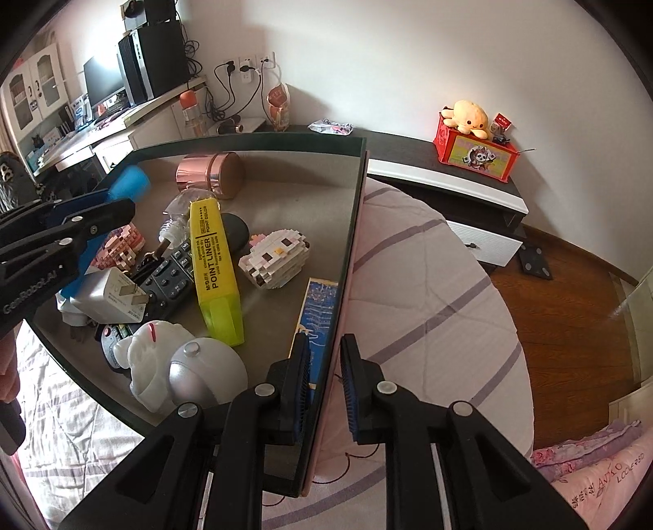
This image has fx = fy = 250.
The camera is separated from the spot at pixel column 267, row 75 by 32 inches.
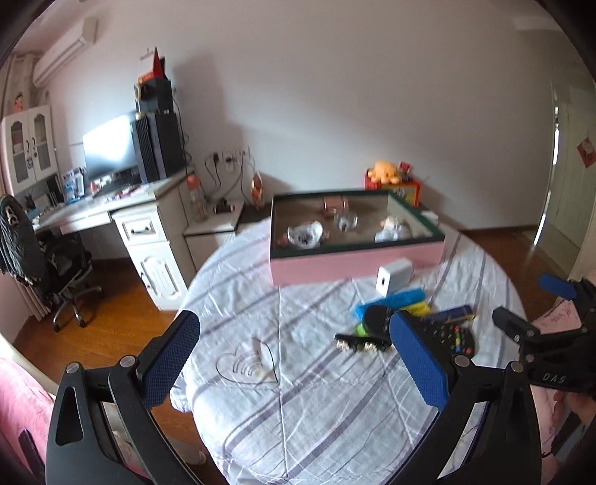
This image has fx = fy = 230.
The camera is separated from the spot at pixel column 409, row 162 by 53 inches.
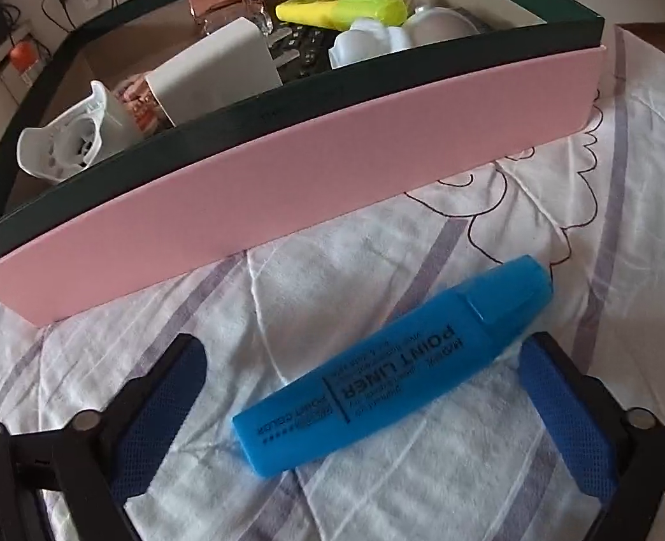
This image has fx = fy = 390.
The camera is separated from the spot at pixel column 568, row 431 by 3 inches.
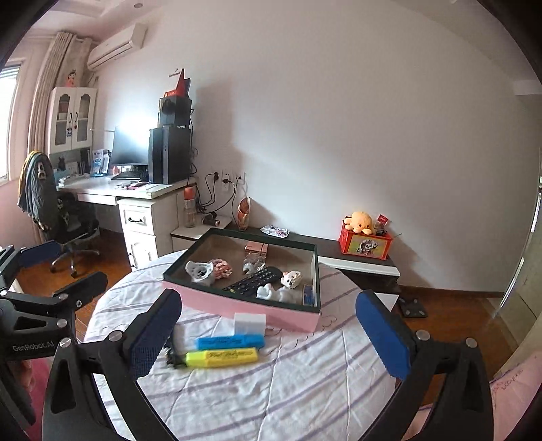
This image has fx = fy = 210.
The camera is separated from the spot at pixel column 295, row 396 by 8 inches.
